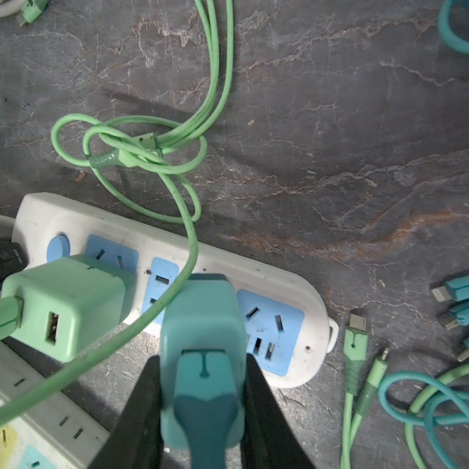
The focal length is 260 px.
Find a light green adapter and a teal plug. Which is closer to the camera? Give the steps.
Light green adapter: pixel (66, 304), depth ≈ 10.7 cm
Teal plug: pixel (201, 320), depth ≈ 7.7 cm
Compare the depths: 7.7 < 10.7
Closer: teal plug
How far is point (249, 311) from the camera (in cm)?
12.9
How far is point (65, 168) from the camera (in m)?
0.186
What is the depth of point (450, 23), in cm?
12.8
